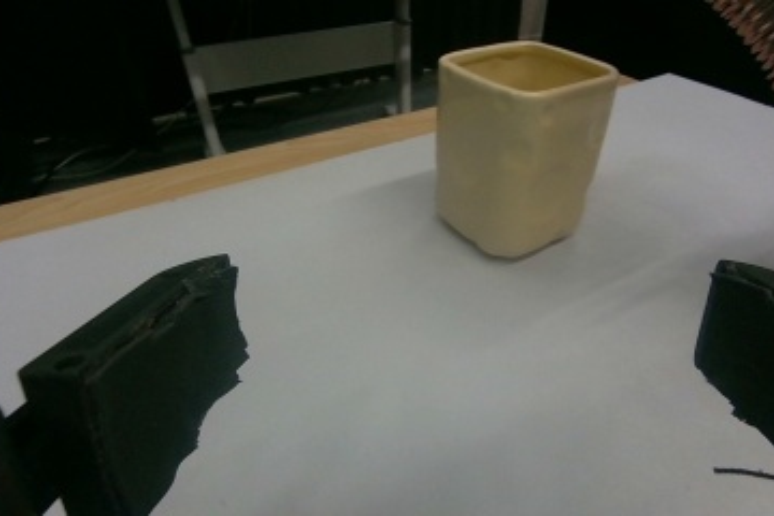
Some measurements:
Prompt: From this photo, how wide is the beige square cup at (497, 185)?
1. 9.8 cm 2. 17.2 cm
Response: 1.

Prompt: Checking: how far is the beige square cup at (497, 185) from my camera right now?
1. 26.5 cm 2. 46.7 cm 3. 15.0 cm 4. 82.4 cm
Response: 1.

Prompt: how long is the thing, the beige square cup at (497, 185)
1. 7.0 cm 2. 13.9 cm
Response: 2.

